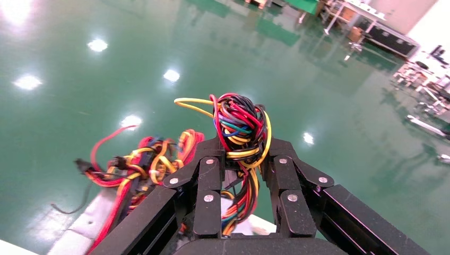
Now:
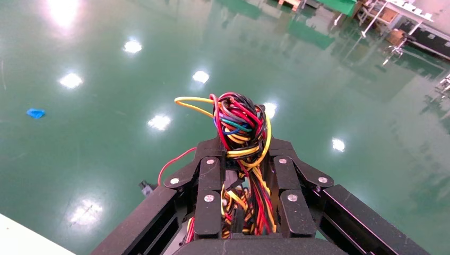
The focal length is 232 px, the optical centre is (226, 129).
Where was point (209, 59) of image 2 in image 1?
[180, 57]
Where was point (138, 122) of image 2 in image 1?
[103, 121]
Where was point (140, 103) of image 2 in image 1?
[104, 102]
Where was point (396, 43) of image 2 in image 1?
[355, 40]
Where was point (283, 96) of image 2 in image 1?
[254, 93]
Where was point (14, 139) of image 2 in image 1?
out of view
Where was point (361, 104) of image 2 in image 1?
[326, 97]
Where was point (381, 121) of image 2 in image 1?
[344, 113]
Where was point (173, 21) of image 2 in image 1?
[139, 19]
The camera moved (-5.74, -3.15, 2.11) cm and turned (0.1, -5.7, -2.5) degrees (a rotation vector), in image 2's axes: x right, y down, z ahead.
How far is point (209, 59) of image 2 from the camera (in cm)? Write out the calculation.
In image 1: (180, 57)
Lens distortion: small
Corrected for the turn = (180, 57) rotated by (-0.1, 5.7, 2.5) degrees = (207, 57)
Parallax in x = 207 - 209 = -2 px, too small to triangulate
Depth by eye ~ 245.5 cm
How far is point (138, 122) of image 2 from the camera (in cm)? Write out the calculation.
In image 1: (103, 121)
Lens distortion: small
Corrected for the turn = (103, 121) rotated by (-0.1, 5.7, 2.5) degrees = (132, 117)
Parallax in x = 132 - 138 = -6 px, too small to triangulate
Depth by eye ~ 156.3 cm
